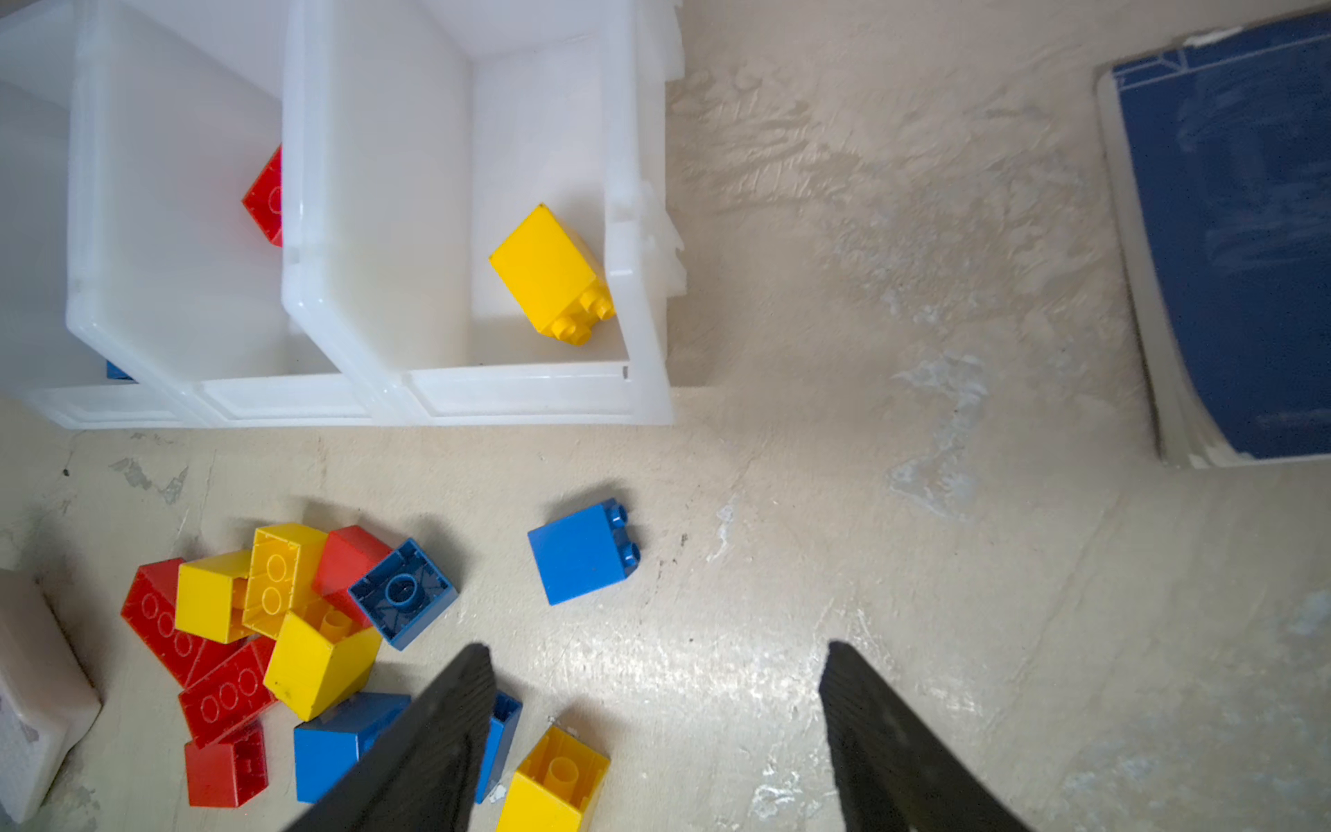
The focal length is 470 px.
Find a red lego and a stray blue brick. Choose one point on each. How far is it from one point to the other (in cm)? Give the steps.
Red lego: pixel (229, 767), depth ≈ 25.5 cm
Stray blue brick: pixel (404, 593), depth ≈ 22.6 cm
Offset in the image plane ≈ 14.9 cm
Depth offset = 25.5 − 22.6 = 2.9 cm
Distance = √(offset in the image plane² + depth offset²) = √(14.9² + 2.9²) = 15.2 cm
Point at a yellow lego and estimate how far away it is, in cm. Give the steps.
Pixel: (547, 267)
Edge pixels: (522, 308), (589, 250)
Size in pixels = √((589 − 522)² + (308 − 250)²) = 89 px
Real size ≈ 3.5 cm
Depth = focal length × real size / size in pixels = 470 × 3.5 / 89 = 18.5 cm
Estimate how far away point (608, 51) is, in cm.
13.4
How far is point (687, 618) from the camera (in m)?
0.203
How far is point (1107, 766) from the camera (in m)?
0.162
